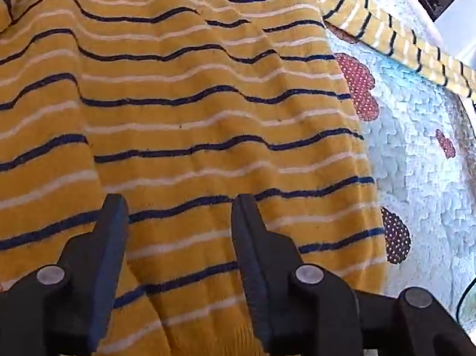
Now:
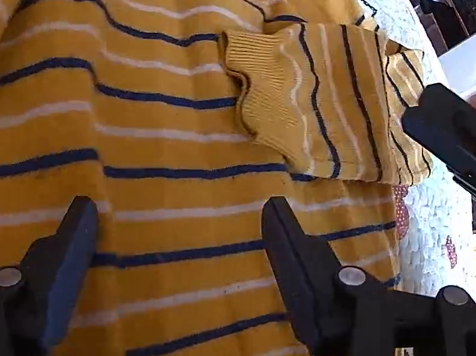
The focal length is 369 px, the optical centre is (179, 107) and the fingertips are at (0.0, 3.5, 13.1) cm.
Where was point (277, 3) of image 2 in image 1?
out of view
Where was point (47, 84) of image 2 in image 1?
[50, 11]
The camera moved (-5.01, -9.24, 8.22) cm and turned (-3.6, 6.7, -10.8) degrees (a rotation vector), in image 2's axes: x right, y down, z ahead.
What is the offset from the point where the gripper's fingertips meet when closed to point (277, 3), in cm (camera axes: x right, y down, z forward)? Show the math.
In image 1: out of view, so can't triangulate
Depth: about 27.6 cm
Right of the camera: about 7.7 cm
Down from the camera: about -8.2 cm
From the fingertips = (right, down, depth) - fingertips = (7.7, -8.2, 27.6) - (0.0, 3.5, 13.1) = (7.7, -11.7, 14.5) cm
Between the fingers? no
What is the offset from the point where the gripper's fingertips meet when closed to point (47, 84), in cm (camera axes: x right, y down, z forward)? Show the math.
In image 1: (50, 11)
Lens distortion: too large to triangulate
Depth: about 14.6 cm
Right of the camera: about -5.5 cm
Down from the camera: about -0.9 cm
From the fingertips = (right, down, depth) - fingertips = (-5.5, -0.9, 14.6) - (0.0, 3.5, 13.1) = (-5.5, -4.4, 1.5) cm
Between the fingers? no
